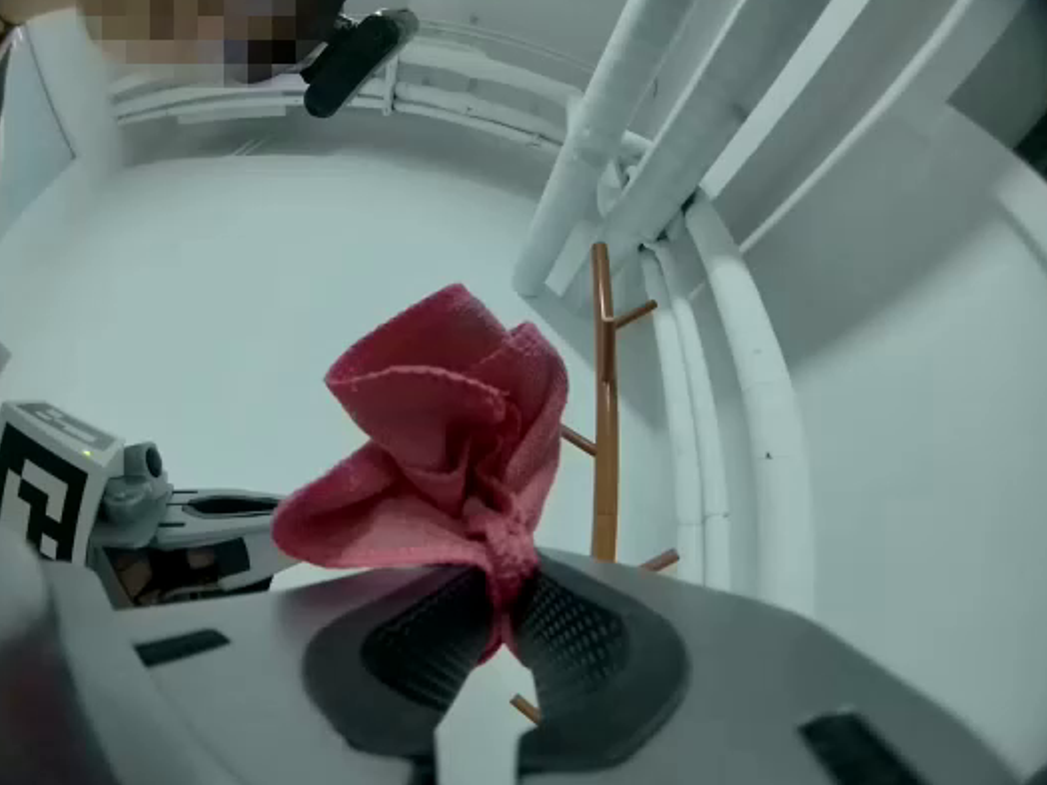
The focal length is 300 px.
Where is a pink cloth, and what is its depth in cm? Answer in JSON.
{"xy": [458, 402], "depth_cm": 9.6}
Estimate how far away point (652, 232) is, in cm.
66.5
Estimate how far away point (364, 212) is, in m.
0.921
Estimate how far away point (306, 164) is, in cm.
94.4
